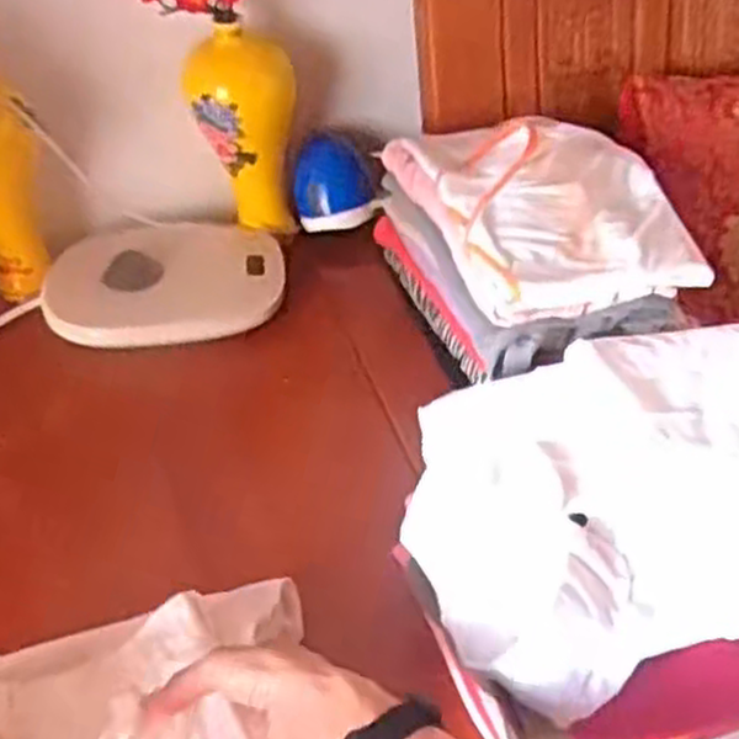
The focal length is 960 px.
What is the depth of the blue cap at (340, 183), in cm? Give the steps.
Edge pixels: (331, 132), (331, 233)
Physical span ≈ 10.3 cm
Apparent span = 233 − 132 = 101 px
Depth = focal length × physical span / apparent span = 960 × 10.3 / 101 = 97.9 cm
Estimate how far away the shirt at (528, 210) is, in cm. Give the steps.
Edge pixels: (382, 152), (713, 279)
Physical span ≈ 28.6 cm
Apparent span = √((713 − 382)² + (279 − 152)²) = 355 px
Depth = focal length × physical span / apparent span = 960 × 28.6 / 355 = 77.3 cm
